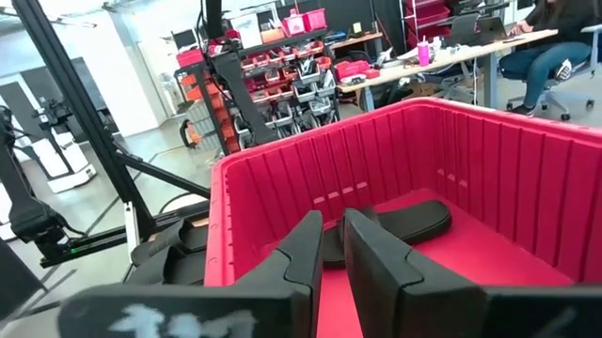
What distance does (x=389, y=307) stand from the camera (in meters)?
0.064

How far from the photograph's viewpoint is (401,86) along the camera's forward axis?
10.123 ft

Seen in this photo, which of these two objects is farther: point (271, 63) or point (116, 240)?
point (271, 63)

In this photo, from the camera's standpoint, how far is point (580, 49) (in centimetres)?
242.4

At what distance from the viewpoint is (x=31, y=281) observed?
7.403 ft

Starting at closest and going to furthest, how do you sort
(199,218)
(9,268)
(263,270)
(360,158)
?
(263,270), (360,158), (199,218), (9,268)

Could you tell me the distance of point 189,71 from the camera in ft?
8.230

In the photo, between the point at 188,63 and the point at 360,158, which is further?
the point at 188,63

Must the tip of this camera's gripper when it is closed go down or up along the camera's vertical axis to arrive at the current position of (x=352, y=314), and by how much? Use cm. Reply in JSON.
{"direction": "down", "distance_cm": 17.5}

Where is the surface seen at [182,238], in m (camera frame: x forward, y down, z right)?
(0.666, 0.149, -0.262)

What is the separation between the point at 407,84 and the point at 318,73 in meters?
1.349

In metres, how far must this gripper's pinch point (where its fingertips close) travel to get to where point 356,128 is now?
0.470

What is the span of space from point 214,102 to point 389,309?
8.870 feet

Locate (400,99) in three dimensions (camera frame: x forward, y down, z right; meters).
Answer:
(3.117, -0.734, 1.007)

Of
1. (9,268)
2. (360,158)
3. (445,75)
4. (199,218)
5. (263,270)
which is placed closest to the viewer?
(263,270)

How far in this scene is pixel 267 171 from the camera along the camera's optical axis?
543mm

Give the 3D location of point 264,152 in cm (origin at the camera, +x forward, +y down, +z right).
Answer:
(53.5, -3.1, -6.6)

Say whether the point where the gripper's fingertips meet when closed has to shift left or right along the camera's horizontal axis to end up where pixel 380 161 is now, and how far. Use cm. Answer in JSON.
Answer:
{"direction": "right", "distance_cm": 14.0}

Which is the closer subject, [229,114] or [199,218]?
[199,218]

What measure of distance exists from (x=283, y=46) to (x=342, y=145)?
1.835 metres

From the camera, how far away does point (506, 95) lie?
3195 millimetres

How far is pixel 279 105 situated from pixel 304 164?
1831mm

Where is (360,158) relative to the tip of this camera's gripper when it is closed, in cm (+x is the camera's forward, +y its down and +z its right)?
(46.8, -4.2, 10.0)

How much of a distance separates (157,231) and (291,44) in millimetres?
1810

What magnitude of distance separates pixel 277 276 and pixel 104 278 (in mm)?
2761

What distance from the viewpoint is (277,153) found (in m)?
0.539

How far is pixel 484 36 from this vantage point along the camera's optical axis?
2640 mm
